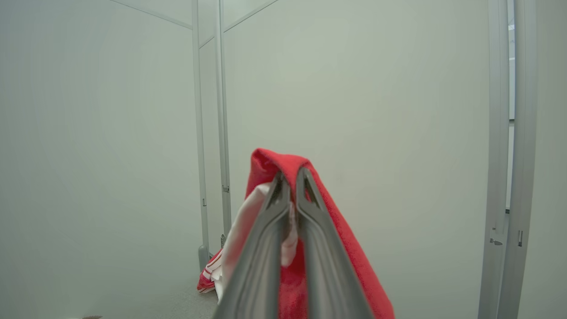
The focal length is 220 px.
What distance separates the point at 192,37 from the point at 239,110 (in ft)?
1.240

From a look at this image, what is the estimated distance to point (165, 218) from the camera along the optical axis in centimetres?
90.7

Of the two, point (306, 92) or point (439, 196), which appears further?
point (306, 92)

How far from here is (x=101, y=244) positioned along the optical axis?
0.759 meters

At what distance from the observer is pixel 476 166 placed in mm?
490

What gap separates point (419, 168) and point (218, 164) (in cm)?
83.2

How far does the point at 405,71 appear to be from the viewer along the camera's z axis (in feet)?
1.842

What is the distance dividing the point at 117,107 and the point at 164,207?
16.27 inches

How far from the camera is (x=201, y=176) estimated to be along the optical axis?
3.329 feet

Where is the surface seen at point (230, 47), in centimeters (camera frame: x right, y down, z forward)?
(-23.7, -49.8, 99.1)

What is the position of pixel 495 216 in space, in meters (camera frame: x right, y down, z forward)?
(0.466, 0.125, 0.474)

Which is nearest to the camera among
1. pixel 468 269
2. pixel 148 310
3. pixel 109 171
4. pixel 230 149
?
pixel 148 310

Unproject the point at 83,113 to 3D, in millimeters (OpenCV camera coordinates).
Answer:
(-655, -151, 715)

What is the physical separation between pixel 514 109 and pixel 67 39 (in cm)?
121.7

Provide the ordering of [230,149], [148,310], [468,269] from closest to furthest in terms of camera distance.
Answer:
[148,310] → [468,269] → [230,149]

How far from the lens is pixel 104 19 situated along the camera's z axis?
2.430 ft

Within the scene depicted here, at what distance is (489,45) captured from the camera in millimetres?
450

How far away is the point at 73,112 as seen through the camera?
69.5 centimetres

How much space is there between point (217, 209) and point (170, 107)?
1.681 feet

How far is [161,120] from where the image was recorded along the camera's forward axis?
89.0 centimetres

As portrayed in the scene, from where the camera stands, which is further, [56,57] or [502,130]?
[56,57]

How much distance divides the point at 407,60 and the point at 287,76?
0.389 metres

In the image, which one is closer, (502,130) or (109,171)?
(502,130)
